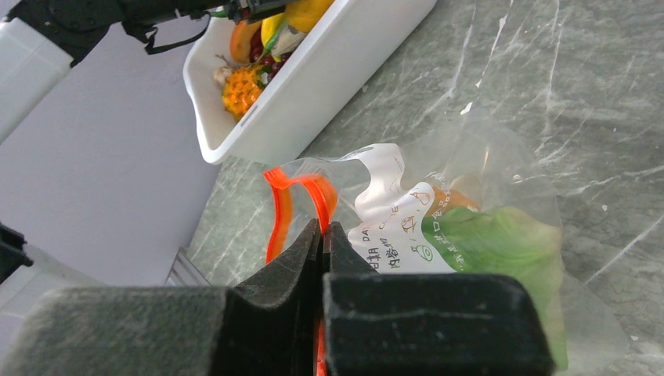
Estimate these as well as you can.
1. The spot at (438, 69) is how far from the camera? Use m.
0.457 m.
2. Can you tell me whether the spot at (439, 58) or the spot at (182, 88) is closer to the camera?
The spot at (439, 58).
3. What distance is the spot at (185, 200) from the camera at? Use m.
0.752 m.
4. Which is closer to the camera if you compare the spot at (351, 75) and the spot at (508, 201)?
The spot at (508, 201).
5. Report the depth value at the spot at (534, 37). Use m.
0.386 m.
